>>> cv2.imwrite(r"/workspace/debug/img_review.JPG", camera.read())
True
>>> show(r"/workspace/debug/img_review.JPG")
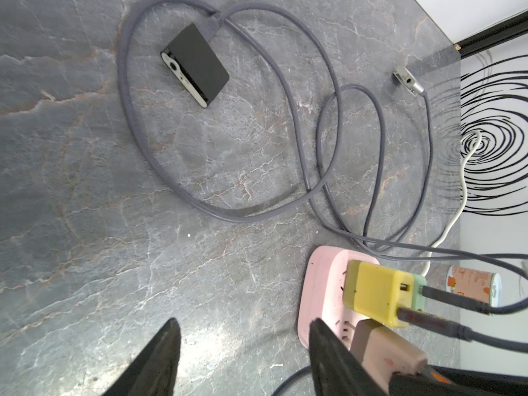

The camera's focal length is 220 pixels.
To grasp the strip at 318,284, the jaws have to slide right.
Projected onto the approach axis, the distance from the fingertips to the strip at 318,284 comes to 3.5 in.
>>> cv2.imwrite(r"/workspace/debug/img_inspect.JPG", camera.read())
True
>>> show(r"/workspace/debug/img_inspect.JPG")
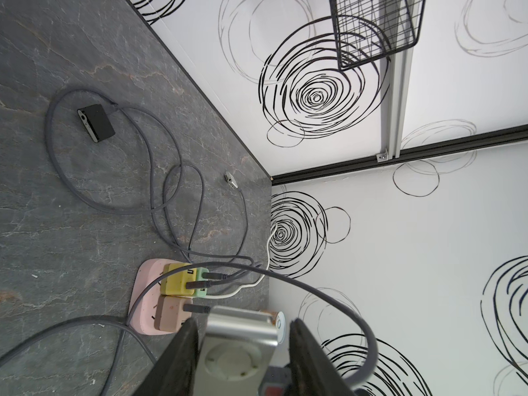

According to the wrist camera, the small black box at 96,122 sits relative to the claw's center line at 1.7 in up.
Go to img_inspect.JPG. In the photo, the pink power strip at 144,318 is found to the left of the gripper.
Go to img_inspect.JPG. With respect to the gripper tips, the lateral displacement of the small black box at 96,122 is 7.7 in left.
